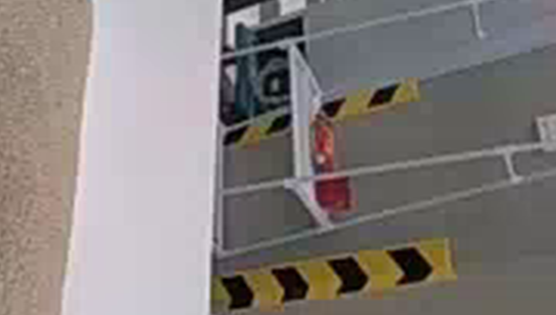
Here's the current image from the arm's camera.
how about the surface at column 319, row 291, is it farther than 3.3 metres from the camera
Nope
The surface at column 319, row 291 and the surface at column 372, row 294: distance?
0.18 metres
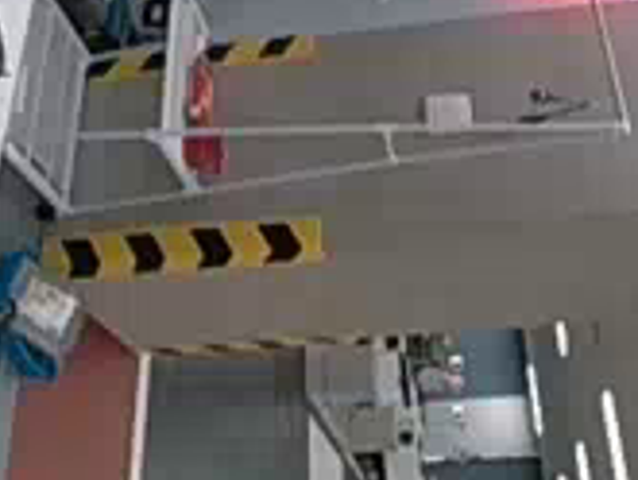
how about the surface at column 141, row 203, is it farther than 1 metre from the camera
Yep
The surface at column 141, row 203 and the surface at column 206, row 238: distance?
0.21 metres
